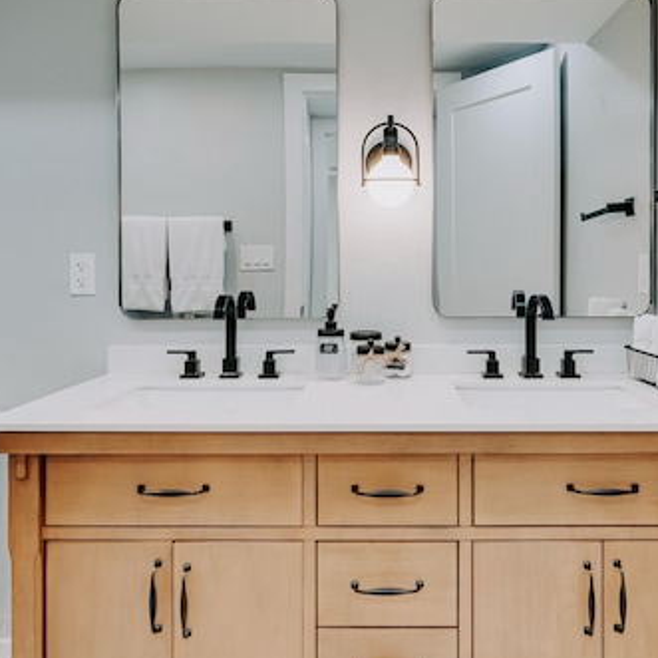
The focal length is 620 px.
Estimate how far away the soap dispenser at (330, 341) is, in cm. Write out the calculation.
Edge pixels: (331, 304), (331, 379)
Physical size ~ 22.5 cm
Apparent size = 379 - 304 = 75 px
Distance from the camera = focal length * physical size / apparent size = 620 * 22.5 / 75 = 186.0 cm
